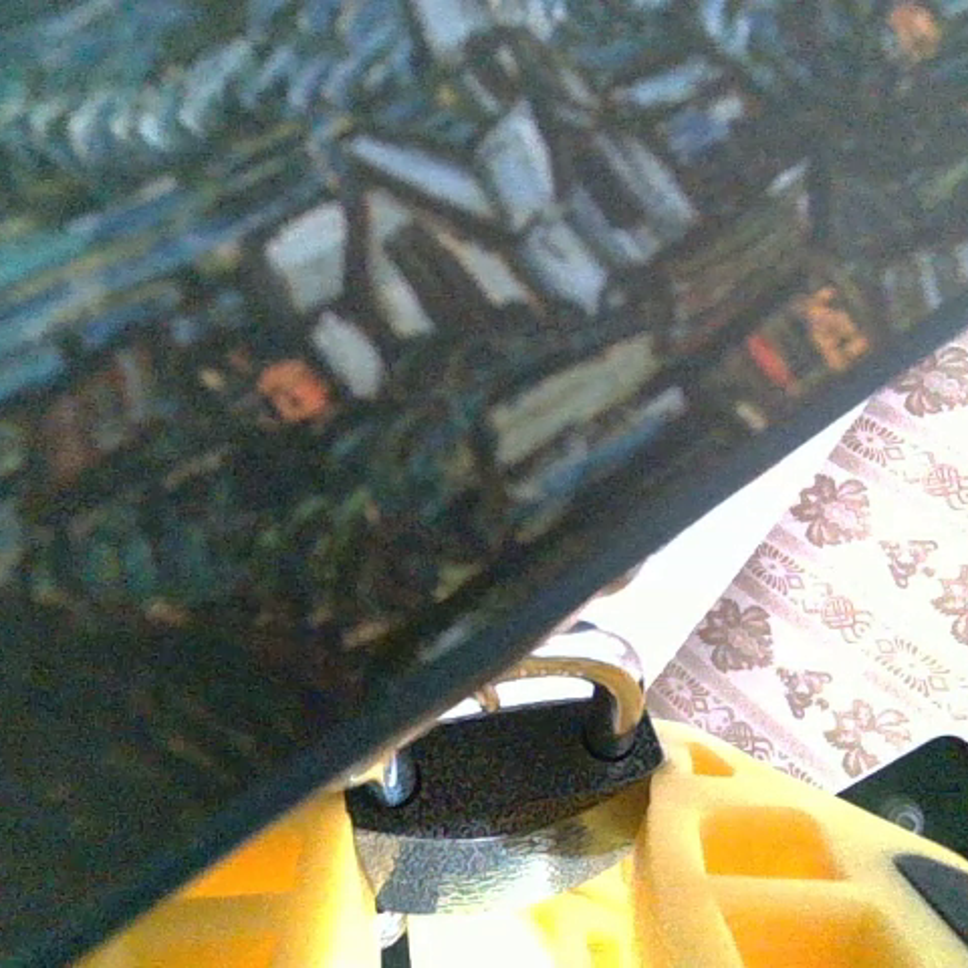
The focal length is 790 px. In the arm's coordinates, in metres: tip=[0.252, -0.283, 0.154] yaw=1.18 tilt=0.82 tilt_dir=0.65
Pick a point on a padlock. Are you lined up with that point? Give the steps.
Padlock: pixel (511, 805)
Going straight down, the gripper lands at: (495, 772)
Offset right in the picture ≈ -0.005 m (as if seen from straight overhead; perspective puts the point's pixel right of the landing spot)
Offset up in the picture ≈ 0.011 m (as if seen from straight overhead; perspective puts the point's pixel below the landing spot)
Picture right, in the arm's axes = (cos(yaw), sin(yaw)) = (cos(1.18), sin(1.18)) = (0.381, 0.925)
Picture up, in the arm's axes = (-sin(yaw), cos(yaw)) = (-0.925, 0.381)
Move = offset right · picture right + offset up · picture up = -0.005 · (0.381, 0.925) + 0.011 · (-0.925, 0.381) = (-0.012, 0.000) m
Goal = tip + move = (0.252, -0.283) + (-0.012, 0.000) = (0.240, -0.283) m
Length of the move = √((-0.012)² + 0.000²) = 0.012 m
Lined up (within 0.02 m)? 0.012 < 0.02, so yes
